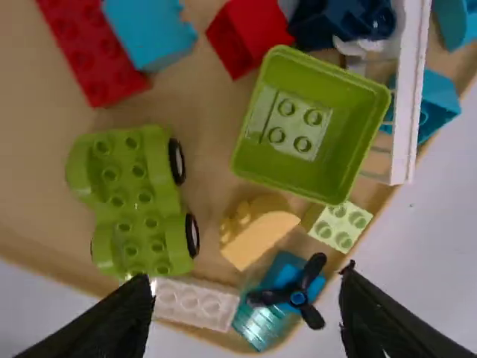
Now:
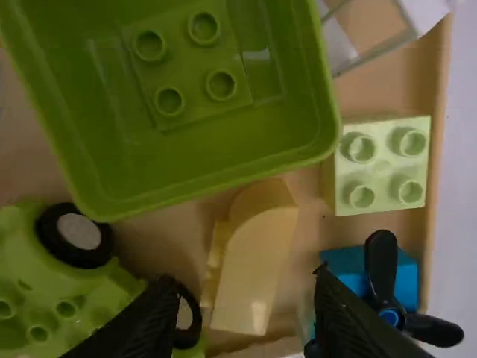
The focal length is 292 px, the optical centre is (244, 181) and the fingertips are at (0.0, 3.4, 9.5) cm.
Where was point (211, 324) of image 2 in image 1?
[221, 251]
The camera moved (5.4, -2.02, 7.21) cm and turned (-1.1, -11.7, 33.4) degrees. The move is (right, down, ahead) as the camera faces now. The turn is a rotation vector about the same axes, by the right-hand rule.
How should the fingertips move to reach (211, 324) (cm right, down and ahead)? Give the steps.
In image 1: (221, 251)
Lens distortion: small
Without the rotation = (221, 251) rotated by (1.1, 11.7, -33.4) degrees = (319, 231)
Shift in x = 319 - 211 = 108 px
Pixels from centre = 319 - 244 = 75 px
Depth = (focal length * move right - pixels from centre * move ahead) / shift = (292 * 5.4 - 75 * 7.21) / 108 = (1576.8 - 540.75) / 108 = 1036.05 / 108 = 9.6 cm
Right of the camera = (x - centre x) * depth / focal length = (211 - 244) * 9.6 / 292 = -1.1 cm
Down from the camera = (y - centre y) * depth / focal length = (324 - 181) * 9.6 / 292 = 4.7 cm
Offset = (right, down, depth) - fingertips = (-1.1, 4.7, 9.6) - (0.0, 3.4, 9.5) = (-1.1, 1.3, 0.1) cm
Between the fingers? maybe
